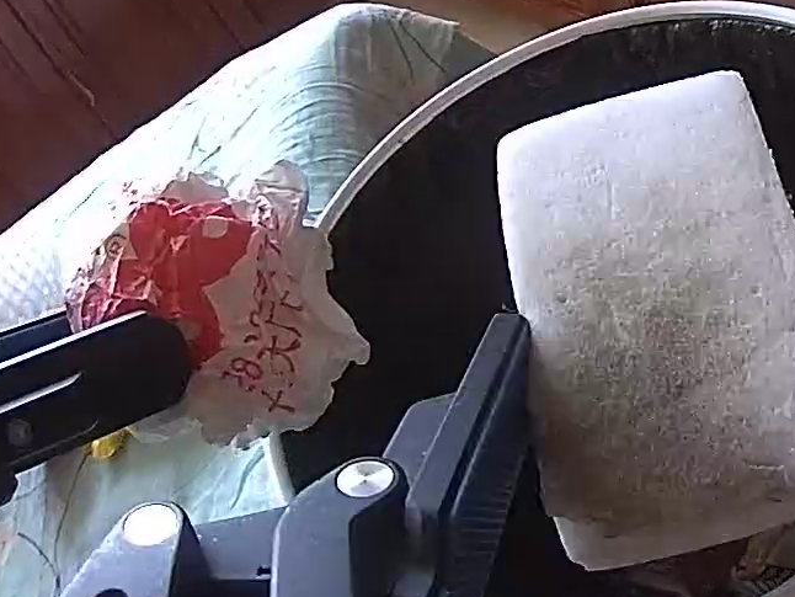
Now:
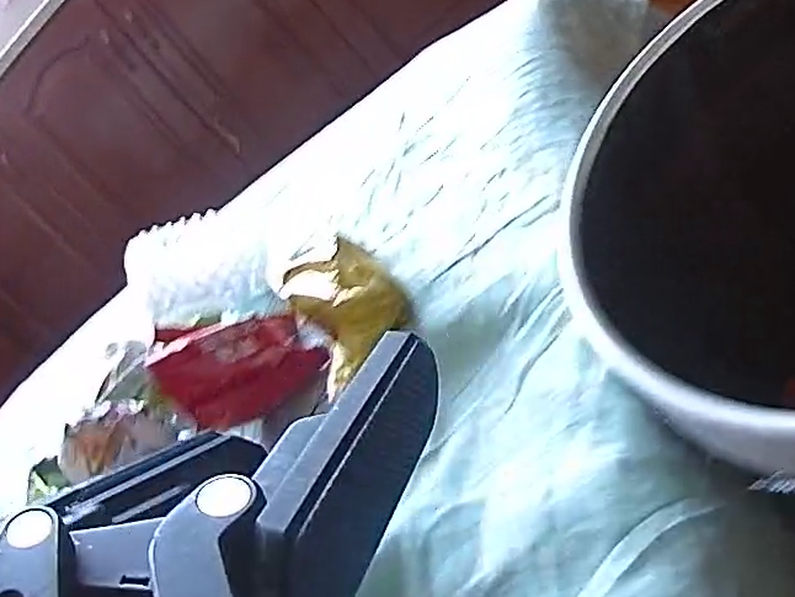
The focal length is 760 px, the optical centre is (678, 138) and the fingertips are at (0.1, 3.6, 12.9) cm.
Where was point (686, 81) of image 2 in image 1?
[425, 176]
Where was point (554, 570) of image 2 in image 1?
out of view
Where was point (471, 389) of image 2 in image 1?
[207, 473]
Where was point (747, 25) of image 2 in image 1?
[504, 111]
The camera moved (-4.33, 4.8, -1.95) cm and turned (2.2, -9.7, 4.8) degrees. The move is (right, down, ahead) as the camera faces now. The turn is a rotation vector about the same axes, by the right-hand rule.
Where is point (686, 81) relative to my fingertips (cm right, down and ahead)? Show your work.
Same point in image 1: (425, 176)
Lens distortion: small
Without the rotation = (425, 176) rotated by (-2.2, 9.7, -4.8) degrees = (566, 218)
Parallax in y = 218 - 81 = 137 px
Pixels from centre = 218 - 138 = 80 px
Depth = (focal length · move down - pixels from centre · move ahead) / parallax = (760 · 4.8 - 80 · (-1.95)) / 137 = (3648 - (-156)) / 137 = 3804 / 137 = 27.8 cm
Right of the camera = (x - centre x) · depth / focal length = (686 - 678) · 27.8 / 760 = 0.3 cm
Down from the camera = (y - centre y) · depth / focal length = (81 - 138) · 27.8 / 760 = -2.1 cm
Offset = (right, down, depth) - fingertips = (0.3, -2.1, 27.8) - (0.1, 3.6, 12.9) = (0.2, -5.7, 14.9) cm
Between the fingers? no
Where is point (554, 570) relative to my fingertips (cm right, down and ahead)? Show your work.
Same point in image 1: out of view, so can't triangulate
Depth ≈ 17.0 cm
Right of the camera ≈ -3.2 cm
Down from the camera ≈ 11.0 cm
Offset = (right, down, depth) - fingertips = (-3.2, 11.0, 17.0) - (0.1, 3.6, 12.9) = (-3.3, 7.4, 4.1) cm
Between the fingers? no
